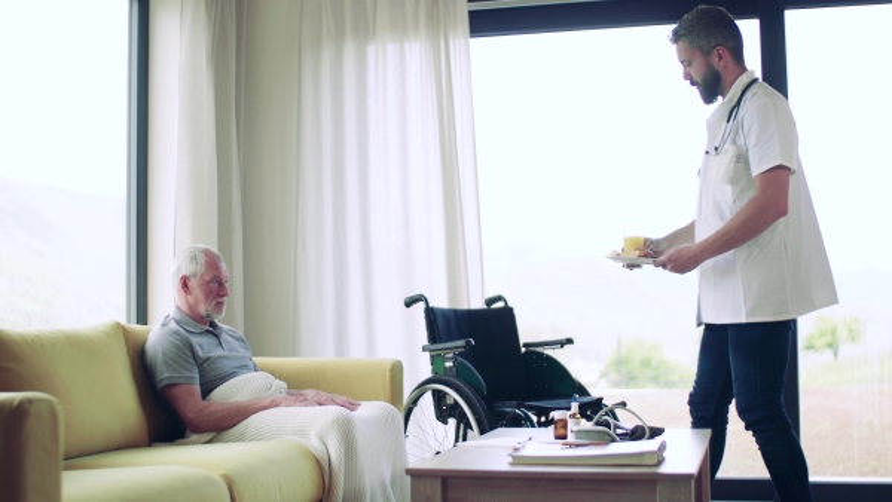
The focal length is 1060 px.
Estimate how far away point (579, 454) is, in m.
2.107
